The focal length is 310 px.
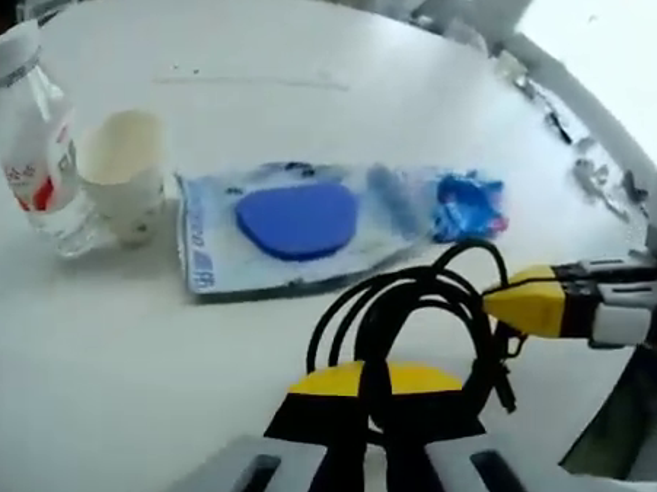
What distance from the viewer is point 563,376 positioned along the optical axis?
257 millimetres

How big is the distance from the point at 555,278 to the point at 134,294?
0.279 m

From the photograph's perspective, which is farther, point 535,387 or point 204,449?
point 535,387

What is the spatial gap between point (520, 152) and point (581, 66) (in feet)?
6.606

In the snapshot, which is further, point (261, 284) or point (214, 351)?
point (261, 284)

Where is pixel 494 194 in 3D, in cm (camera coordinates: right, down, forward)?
(21.2, -6.5, 35.2)

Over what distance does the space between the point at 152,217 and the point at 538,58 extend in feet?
8.913

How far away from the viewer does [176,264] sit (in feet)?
0.722

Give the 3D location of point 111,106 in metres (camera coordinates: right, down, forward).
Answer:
(-0.276, -0.164, 0.285)

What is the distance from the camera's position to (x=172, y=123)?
29.8cm

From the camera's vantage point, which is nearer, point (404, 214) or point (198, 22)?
point (404, 214)

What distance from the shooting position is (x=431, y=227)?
298 mm

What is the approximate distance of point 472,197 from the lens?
13.59 inches

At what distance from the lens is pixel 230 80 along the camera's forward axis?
0.370m

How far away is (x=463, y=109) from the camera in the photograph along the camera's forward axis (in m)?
0.547

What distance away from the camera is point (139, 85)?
1.043 ft

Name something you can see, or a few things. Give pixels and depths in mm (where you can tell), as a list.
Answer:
- blue packet (465, 200): 342 mm
- blue lid (290, 221): 258 mm
- white table (232, 47): 429 mm
- paper cup (126, 171): 161 mm
- water bottle (35, 156)
- coiled black cable (404, 303)

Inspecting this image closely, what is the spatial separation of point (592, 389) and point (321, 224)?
0.396m
